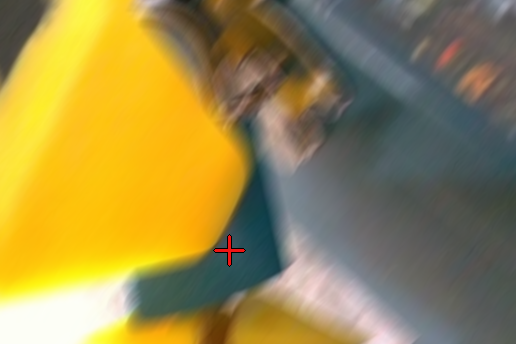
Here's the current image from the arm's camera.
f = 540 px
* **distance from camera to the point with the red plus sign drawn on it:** 7 cm
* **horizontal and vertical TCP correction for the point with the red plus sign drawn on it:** Right: 0 cm and up: 2 cm
